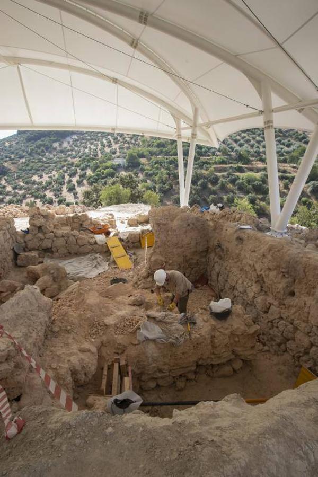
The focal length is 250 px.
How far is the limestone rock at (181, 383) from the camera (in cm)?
493.0
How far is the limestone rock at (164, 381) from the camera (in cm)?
491.0
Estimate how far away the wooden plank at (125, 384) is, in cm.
424.6
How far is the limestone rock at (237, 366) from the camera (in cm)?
523.4
